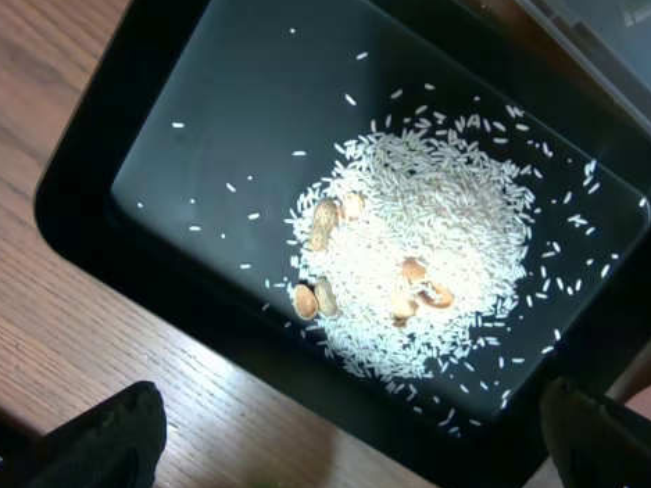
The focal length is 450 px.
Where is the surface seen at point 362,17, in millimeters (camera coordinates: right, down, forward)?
(18, -110, 217)

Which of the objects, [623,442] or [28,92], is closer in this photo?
[623,442]

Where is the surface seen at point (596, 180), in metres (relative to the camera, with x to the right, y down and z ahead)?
(0.138, -0.032, 0.221)

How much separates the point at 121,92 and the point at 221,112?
4.6 cm

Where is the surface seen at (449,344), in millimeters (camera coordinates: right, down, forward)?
(68, 56, 245)

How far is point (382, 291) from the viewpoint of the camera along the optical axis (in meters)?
0.24

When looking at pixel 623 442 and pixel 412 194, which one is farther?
pixel 412 194

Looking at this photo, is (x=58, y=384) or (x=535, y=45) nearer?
(x=535, y=45)

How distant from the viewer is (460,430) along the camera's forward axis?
0.838 ft

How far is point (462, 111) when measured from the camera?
221 millimetres

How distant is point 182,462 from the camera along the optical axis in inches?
11.07

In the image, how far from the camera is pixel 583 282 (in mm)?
232

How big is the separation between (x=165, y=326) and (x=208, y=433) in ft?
0.23

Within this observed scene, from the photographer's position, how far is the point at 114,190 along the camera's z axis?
0.25 m

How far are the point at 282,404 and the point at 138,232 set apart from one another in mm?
128

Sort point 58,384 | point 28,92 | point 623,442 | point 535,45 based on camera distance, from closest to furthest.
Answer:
1. point 623,442
2. point 535,45
3. point 28,92
4. point 58,384

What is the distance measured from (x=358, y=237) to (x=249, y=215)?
5.9cm

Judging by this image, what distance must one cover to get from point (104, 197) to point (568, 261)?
9.79 inches

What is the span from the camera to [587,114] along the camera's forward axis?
19.6cm

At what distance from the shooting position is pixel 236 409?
0.27 meters

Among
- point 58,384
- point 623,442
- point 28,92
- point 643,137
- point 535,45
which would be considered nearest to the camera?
point 623,442

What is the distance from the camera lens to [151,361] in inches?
10.56

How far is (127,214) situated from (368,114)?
0.458 feet
